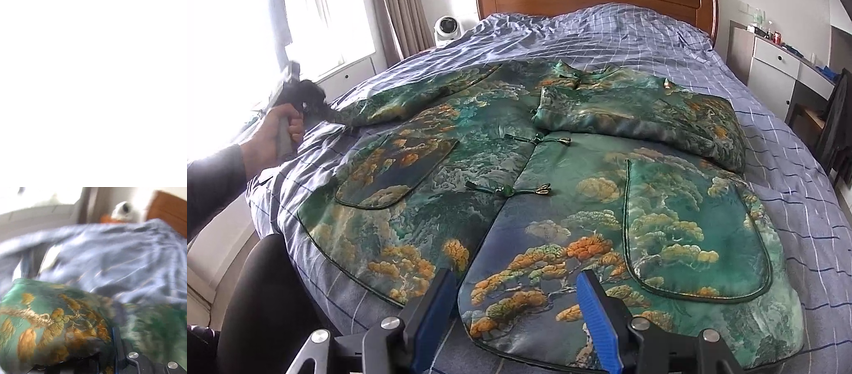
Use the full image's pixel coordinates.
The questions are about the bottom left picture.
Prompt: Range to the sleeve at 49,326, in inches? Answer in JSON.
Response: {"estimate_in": 2.8}

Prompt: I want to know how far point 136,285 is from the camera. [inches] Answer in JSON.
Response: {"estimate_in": 12.5}

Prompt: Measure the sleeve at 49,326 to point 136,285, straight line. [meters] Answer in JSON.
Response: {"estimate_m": 0.282}

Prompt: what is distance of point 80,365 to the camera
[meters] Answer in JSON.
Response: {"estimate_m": 0.065}

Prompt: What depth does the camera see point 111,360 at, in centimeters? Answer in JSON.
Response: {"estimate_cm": 7.1}

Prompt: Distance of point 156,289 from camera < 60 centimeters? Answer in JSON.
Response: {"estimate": true}

